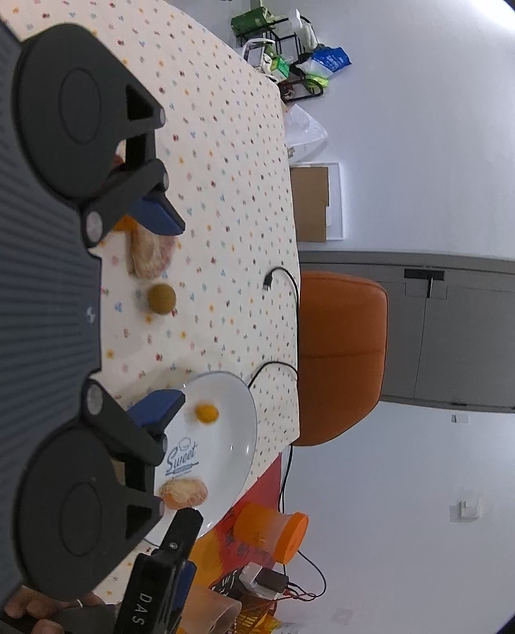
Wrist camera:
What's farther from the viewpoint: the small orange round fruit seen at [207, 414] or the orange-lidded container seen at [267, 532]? the orange-lidded container
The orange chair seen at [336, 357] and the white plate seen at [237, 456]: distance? 409 millimetres
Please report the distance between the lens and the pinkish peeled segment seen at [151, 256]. 229 millimetres
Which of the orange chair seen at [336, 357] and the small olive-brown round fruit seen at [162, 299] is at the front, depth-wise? the small olive-brown round fruit
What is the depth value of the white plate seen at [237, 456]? 342 millimetres
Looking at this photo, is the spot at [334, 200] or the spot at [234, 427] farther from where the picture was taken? the spot at [334, 200]
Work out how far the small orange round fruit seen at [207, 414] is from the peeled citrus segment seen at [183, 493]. 94 millimetres
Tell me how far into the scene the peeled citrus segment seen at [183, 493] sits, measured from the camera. 266 millimetres
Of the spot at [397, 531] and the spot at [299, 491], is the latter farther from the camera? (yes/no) yes
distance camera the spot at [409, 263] 1389 millimetres
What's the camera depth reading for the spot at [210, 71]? 270 millimetres
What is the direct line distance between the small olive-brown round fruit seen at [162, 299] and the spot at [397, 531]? 1051 millimetres
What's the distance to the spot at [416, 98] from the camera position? 1117 millimetres
